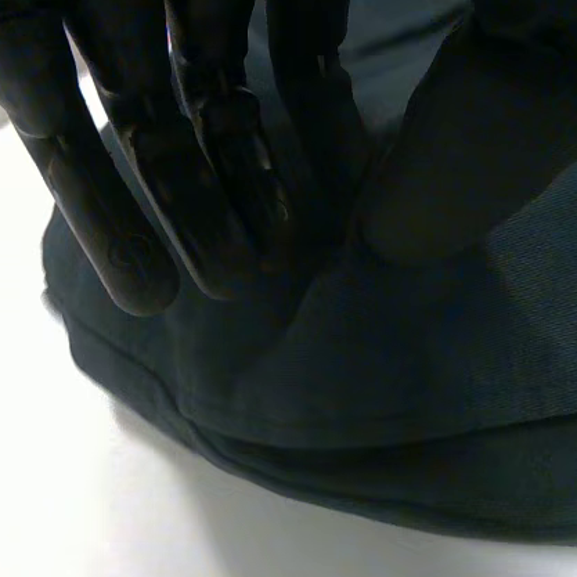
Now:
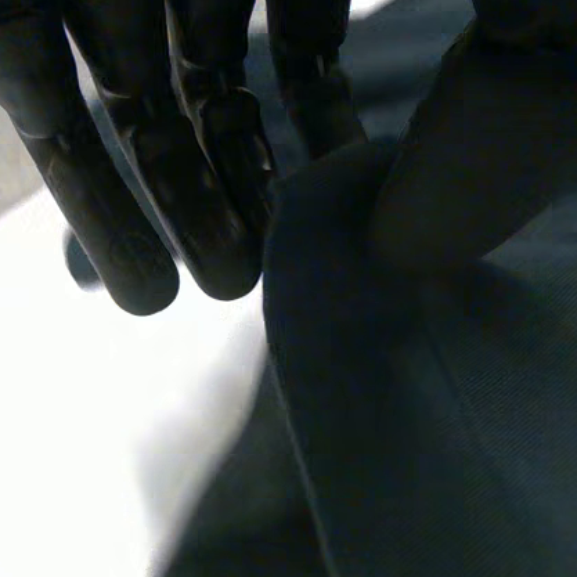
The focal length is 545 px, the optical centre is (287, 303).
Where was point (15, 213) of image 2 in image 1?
out of view
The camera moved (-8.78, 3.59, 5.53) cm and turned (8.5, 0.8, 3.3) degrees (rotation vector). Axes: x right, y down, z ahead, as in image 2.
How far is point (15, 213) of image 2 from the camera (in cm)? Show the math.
Same point in image 1: out of view, so can't triangulate
Depth ≈ 52.8 cm
